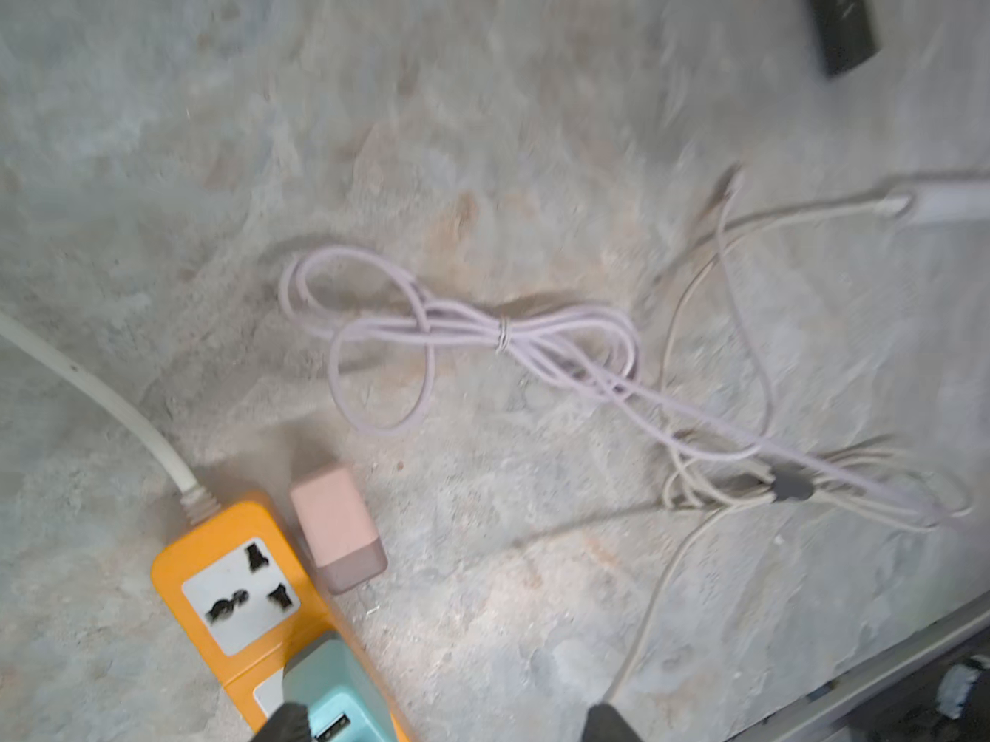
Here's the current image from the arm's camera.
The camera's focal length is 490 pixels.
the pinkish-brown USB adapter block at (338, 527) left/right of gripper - Left
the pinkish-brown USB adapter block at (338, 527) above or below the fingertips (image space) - Above
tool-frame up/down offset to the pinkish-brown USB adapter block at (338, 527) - 28 mm down
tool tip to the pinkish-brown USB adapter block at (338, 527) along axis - 96 mm
